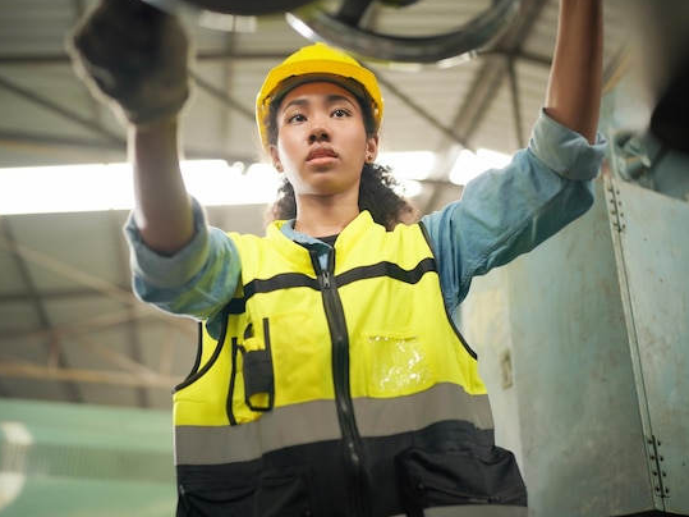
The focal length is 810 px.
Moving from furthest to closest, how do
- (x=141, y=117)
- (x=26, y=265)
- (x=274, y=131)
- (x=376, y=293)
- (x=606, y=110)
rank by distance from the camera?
(x=26, y=265) > (x=606, y=110) > (x=274, y=131) > (x=376, y=293) > (x=141, y=117)

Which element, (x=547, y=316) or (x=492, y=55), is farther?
(x=492, y=55)

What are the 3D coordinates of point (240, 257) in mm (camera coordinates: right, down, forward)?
(-166, -1, 1288)

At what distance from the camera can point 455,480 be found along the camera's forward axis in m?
1.06

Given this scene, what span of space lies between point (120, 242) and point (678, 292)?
526cm

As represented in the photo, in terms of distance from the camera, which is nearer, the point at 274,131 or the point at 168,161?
the point at 168,161

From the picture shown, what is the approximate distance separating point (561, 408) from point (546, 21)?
361 cm

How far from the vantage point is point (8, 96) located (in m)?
5.38

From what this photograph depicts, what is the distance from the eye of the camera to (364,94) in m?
1.50

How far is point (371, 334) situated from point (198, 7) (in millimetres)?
548

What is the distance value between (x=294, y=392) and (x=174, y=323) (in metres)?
6.51

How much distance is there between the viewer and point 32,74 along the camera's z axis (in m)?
5.23

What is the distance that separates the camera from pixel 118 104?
0.85 meters

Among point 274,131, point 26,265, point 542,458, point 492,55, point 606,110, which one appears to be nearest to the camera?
point 274,131

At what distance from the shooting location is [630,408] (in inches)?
68.6

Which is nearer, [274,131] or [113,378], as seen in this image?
[274,131]

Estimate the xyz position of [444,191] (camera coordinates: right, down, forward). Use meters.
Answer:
(0.79, -0.53, 6.42)

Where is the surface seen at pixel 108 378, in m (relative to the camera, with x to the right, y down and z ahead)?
(-2.18, 1.10, 7.41)

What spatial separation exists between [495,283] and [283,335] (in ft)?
4.12

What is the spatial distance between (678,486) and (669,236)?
0.64 m

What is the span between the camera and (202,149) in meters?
5.91

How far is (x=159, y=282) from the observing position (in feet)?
3.54

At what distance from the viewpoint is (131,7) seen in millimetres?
817
